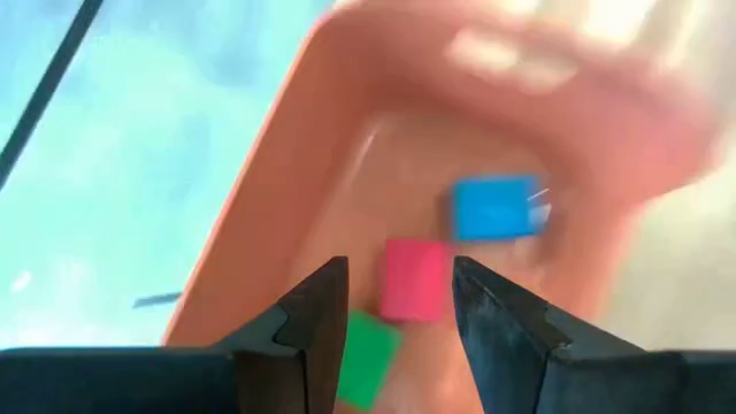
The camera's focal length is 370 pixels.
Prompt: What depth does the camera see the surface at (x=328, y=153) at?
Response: about 17.7 cm

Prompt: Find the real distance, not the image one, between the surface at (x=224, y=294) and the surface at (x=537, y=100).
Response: about 14.9 cm

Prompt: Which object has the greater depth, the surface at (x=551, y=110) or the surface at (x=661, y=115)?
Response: the surface at (x=551, y=110)

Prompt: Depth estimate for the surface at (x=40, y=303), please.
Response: about 21.0 cm

